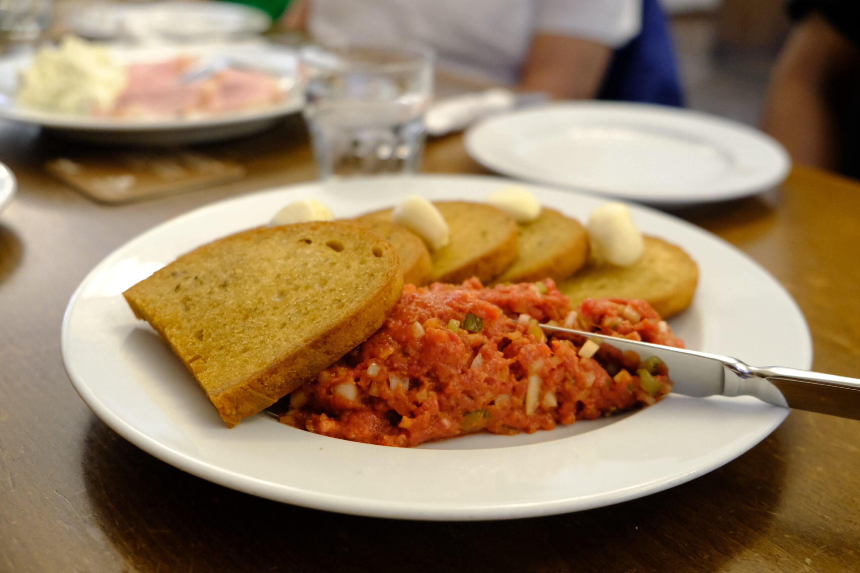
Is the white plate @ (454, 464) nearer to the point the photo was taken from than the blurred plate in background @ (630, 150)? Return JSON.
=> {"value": true}
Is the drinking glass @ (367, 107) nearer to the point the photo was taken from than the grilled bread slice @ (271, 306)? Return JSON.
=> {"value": false}
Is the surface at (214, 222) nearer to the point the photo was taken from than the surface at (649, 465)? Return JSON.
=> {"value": false}
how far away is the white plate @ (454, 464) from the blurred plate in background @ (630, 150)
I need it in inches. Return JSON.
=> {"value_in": 14.7}
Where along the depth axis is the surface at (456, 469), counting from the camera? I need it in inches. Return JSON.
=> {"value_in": 11.8}
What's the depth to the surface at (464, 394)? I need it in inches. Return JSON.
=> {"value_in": 13.0}
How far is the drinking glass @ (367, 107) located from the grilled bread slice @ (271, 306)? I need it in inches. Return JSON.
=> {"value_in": 9.1}
